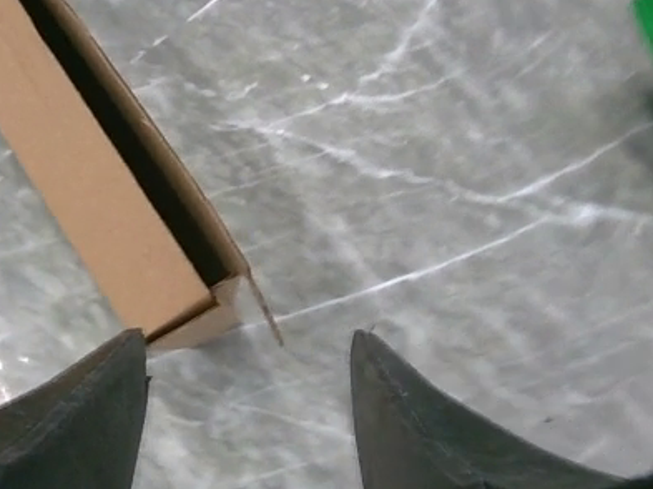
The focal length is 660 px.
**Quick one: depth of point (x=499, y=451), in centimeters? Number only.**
8.3

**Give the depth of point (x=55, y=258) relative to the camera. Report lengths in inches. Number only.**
13.0

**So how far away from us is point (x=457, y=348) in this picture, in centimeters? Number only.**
35.7

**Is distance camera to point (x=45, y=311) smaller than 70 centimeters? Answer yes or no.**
yes

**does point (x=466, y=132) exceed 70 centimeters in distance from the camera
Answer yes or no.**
no

